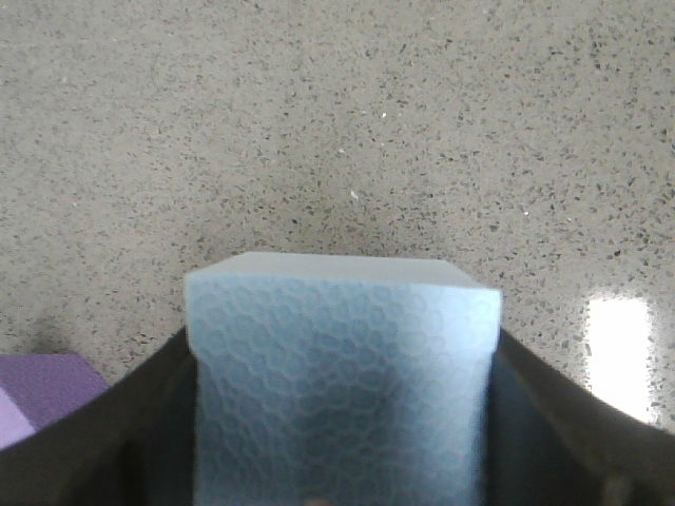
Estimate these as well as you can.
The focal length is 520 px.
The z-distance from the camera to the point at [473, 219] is 0.235 meters.
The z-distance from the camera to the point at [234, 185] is 0.266 meters.
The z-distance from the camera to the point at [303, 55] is 0.276 meters.
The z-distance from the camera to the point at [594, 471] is 0.064 meters.
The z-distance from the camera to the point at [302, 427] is 0.095 meters.
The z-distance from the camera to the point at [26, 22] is 0.327 meters.
